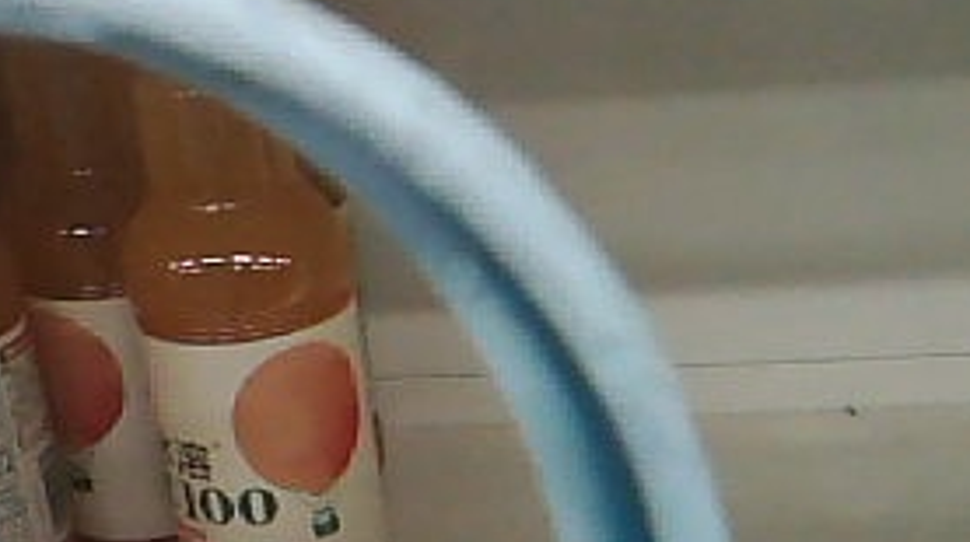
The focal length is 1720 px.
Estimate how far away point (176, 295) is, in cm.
46.5
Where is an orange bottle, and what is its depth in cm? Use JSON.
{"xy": [236, 250], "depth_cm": 46.3}
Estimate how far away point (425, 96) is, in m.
0.088
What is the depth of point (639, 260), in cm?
63.3
